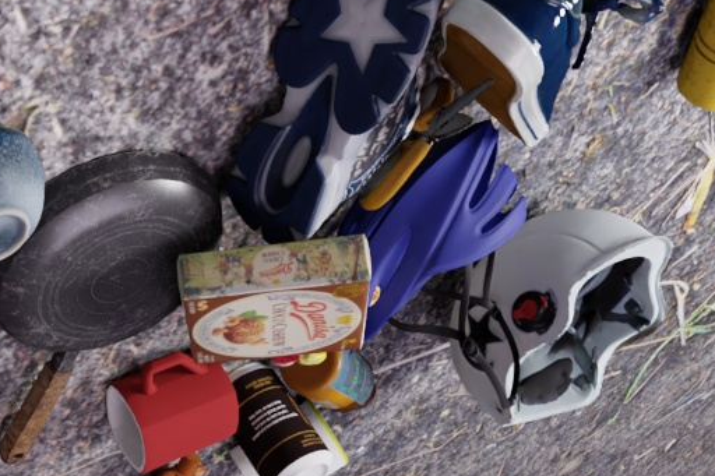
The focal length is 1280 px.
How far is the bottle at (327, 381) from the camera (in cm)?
134.0
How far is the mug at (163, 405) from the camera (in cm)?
116.8
